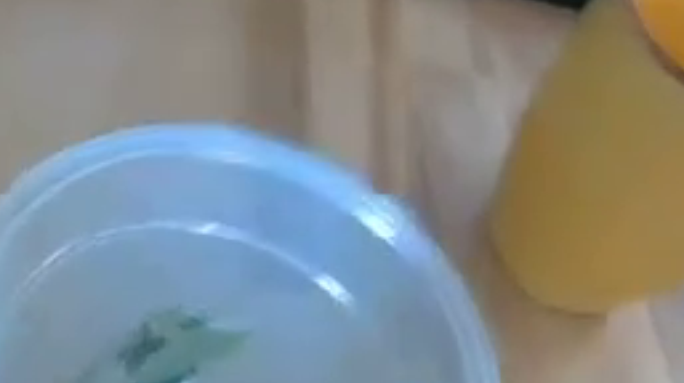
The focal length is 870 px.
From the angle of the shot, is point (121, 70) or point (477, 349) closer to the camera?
point (477, 349)

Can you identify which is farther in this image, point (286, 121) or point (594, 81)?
point (286, 121)

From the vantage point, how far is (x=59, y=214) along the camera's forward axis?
16.8 centimetres

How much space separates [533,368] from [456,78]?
142mm

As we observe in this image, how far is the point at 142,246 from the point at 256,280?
0.102 ft

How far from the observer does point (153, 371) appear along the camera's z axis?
0.674ft

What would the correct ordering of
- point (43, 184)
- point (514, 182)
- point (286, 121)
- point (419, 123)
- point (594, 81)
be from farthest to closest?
point (419, 123), point (286, 121), point (514, 182), point (594, 81), point (43, 184)

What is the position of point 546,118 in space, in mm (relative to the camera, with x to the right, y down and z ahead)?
(63, -22, 286)

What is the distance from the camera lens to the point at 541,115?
0.288 metres

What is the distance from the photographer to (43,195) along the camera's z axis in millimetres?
163

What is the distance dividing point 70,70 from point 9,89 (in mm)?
25

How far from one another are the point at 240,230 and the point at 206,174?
19 millimetres

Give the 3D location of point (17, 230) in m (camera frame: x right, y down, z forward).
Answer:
(-0.061, 0.007, 0.157)

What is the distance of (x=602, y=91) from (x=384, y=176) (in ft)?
0.305

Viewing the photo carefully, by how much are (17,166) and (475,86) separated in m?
0.201

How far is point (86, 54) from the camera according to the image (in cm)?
31.7

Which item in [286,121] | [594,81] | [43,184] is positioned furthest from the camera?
[286,121]

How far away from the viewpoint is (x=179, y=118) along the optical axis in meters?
0.313

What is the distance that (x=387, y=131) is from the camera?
348 mm

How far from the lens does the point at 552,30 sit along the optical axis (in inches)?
17.31

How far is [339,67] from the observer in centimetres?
36.5

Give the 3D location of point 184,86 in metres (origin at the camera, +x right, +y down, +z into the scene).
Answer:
(-0.059, -0.039, 0.325)
